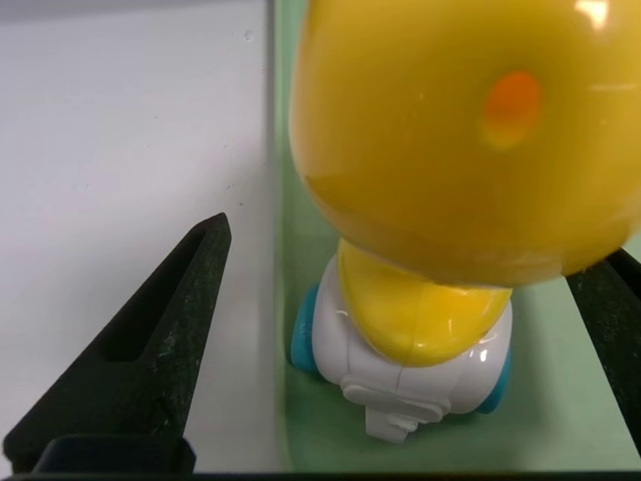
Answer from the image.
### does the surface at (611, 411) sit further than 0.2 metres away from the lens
No

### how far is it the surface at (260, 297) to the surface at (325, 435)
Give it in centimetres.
Roughly 4.8 centimetres in a straight line.

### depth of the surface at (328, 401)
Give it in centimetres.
It's roughly 12.8 centimetres from the lens.

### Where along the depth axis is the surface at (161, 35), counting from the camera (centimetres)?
Somewhere near 20.3 centimetres.

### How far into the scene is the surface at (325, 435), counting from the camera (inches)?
I'd estimate 4.9 inches.

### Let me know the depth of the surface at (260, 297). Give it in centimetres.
It's roughly 14.6 centimetres from the lens.

